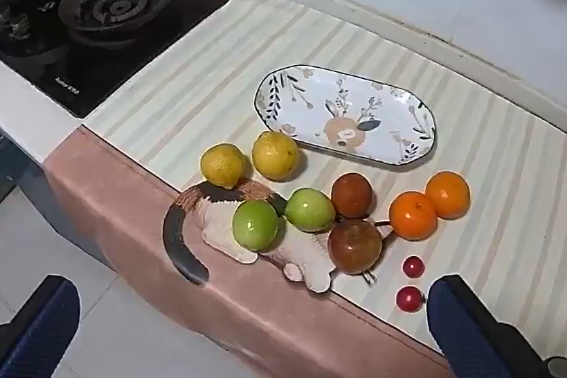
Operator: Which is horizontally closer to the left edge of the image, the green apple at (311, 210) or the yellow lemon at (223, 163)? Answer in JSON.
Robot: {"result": "the yellow lemon"}
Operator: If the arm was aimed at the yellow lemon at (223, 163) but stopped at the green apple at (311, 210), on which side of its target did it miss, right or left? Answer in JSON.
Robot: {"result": "right"}
